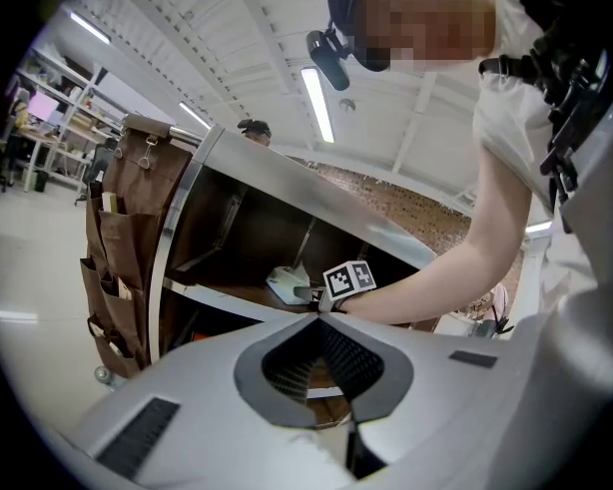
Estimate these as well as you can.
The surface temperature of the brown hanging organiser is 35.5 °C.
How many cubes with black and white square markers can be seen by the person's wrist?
There is one marker cube by the wrist.
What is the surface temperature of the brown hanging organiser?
35.5 °C
Tell me the distance from the viewpoint to the ceiling strip at (x=317, y=102).
129.1 cm
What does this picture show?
It shows a person reaching into a metal-edged cart in a bright workspace, seen from behind a grey gripper.
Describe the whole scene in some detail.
A wide, fisheye view shows a grey gripper with dark ridged fingers in front of a cart with metal edges and a dark interior. A person reaches an arm across the view towards the cart, and a brown organiser with pockets hangs on the cart's side. Behind it is a bright room with a white ceiling, long lights, and shelves and a desk on the left.
